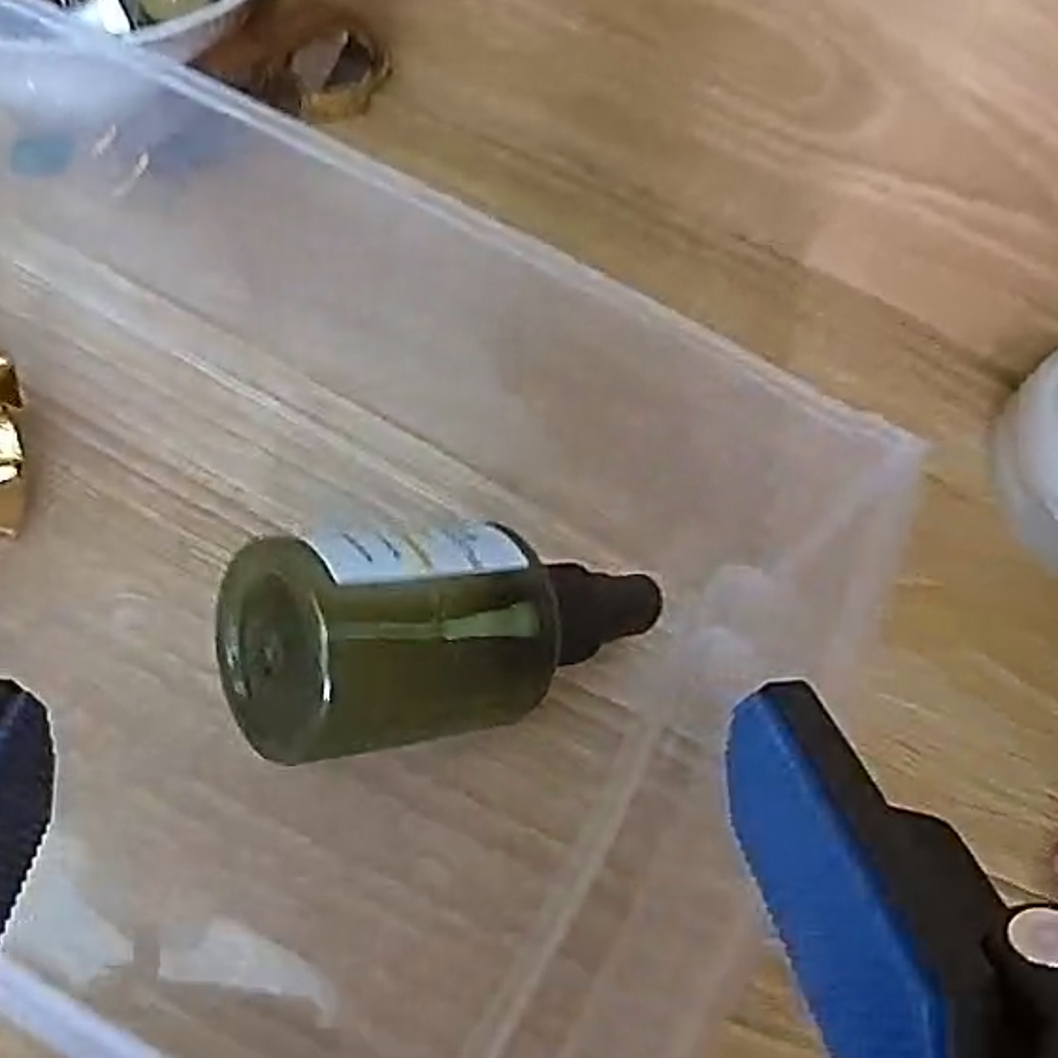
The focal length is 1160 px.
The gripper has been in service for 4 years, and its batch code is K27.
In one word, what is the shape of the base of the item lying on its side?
Round
Quick check: the dark green dropper bottle seen at [401, 641] wider than 25 mm? Write 1 for yes and 0 for no.
1
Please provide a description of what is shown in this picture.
A green bottle with a black top and a white label lies on its side in a clear plastic bin on a wooden surface, with blue and black gripper fingers on either side.
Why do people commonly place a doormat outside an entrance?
People place a doormat outside an entrance so that dirt and moisture can be wiped from shoes before going inside.
what is distance of the dark green dropper bottle seen at [401, 641] to the camera
Give it in mm.
The z-distance from the camera to the dark green dropper bottle seen at [401, 641] is 192 mm.
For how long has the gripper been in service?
The gripper has been in service for 4 years.
